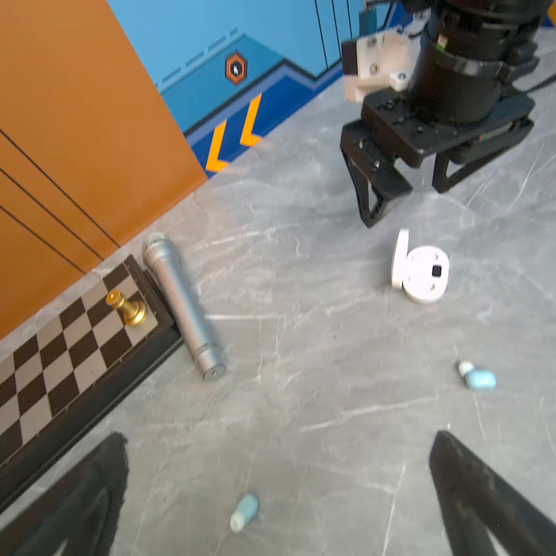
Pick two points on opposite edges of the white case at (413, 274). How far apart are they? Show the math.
True span ≈ 5.6 cm
Edge pixels: (404, 291), (431, 245)
Apparent span = √((431 - 404)² + (291 - 245)²) = 53 px
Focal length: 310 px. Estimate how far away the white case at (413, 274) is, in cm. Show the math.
Depth = focal length · true span / apparent span = 310 · 5.6 / 53 = 32.8 cm
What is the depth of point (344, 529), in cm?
23.9
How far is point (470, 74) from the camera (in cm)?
17.6
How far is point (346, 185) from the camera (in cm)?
44.9
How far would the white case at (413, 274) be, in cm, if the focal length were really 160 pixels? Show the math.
Depth = focal length · true span / apparent span = 160 · 5.6 / 53 = 16.9 cm
